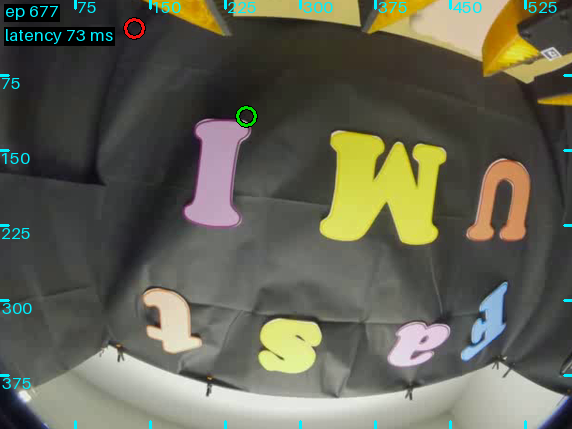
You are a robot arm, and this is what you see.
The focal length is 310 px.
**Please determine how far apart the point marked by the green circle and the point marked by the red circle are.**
22.2 in

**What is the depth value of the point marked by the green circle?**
29.9 in

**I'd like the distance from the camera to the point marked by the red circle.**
28.2 in

